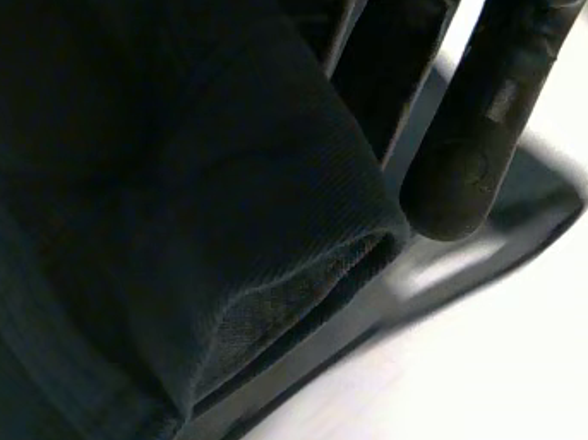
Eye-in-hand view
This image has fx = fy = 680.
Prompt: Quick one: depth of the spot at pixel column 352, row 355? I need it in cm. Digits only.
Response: 23

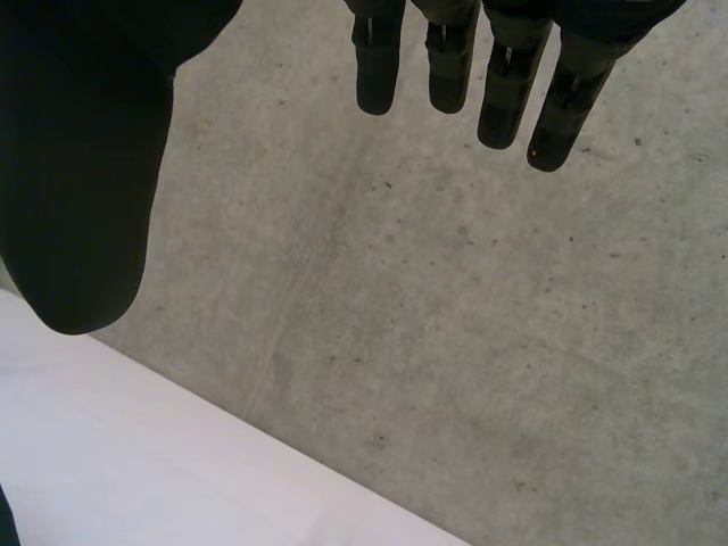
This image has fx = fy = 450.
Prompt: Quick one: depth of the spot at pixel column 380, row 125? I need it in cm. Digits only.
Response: 67

